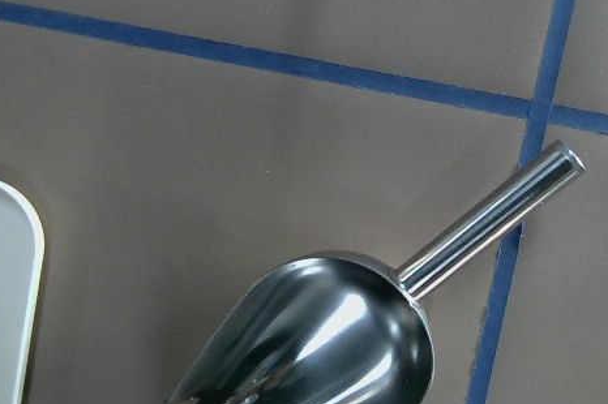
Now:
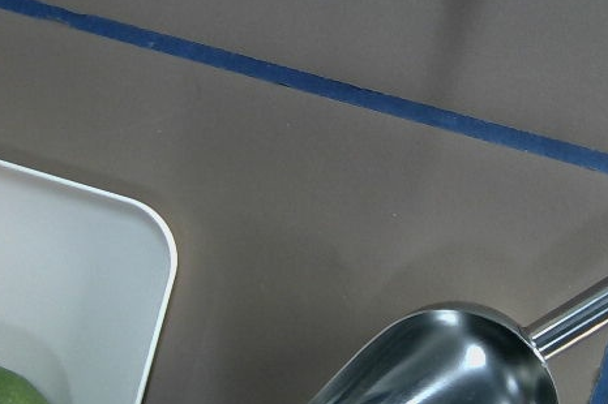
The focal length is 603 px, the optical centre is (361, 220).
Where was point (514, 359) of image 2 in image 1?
[392, 303]
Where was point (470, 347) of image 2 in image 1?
[348, 295]
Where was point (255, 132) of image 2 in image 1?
[113, 97]
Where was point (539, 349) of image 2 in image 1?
[408, 291]
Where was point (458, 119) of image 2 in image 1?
[321, 66]
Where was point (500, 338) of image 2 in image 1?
[375, 283]
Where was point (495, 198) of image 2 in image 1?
[366, 145]
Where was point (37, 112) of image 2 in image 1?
out of view
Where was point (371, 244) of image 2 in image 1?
[246, 203]
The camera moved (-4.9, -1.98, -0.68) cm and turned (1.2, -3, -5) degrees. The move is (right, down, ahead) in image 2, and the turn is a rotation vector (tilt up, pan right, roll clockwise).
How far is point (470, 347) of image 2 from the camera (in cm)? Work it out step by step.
In image 1: (348, 295)
Lens distortion: small
Corrected for the turn = (348, 295) rotated by (-1.2, 3, 5) degrees = (372, 308)
Disparity in x = 372 - 470 = -98 px
Pixels from centre = 372 - 361 = 11 px
Depth = (focal length * move right - pixels from centre * move ahead) / disparity = (603 * (-4.9) - 11 * (-0.68)) / (-98) = (-2954.7 - (-7.48)) / (-98) = -2947.22 / (-98) = 30.1 cm
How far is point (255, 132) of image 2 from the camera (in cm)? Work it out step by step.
In image 1: (113, 97)
Lens distortion: small
Corrected for the turn = (113, 97) rotated by (-1.2, 3, 5) degrees = (161, 93)
Disparity in x = 161 - 255 = -94 px
Pixels from centre = 161 - 361 = -200 px
Depth = (focal length * move right - pixels from centre * move ahead) / disparity = (603 * (-4.9) - (-200) * (-0.68)) / (-94) = (-2954.7 - 136) / (-94) = -3090.7 / (-94) = 32.9 cm
